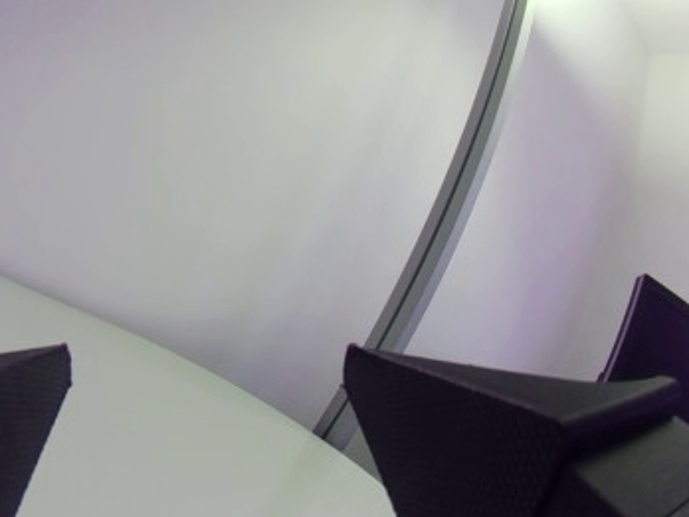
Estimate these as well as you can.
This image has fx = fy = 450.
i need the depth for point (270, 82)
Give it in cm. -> 79.7 centimeters.
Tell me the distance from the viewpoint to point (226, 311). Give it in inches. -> 33.8 inches.
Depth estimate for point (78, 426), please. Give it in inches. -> 15.1 inches.
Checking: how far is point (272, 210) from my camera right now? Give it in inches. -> 33.8 inches.
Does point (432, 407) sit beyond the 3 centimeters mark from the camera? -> Yes.
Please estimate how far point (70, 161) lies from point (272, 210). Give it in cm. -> 38.9 centimeters.
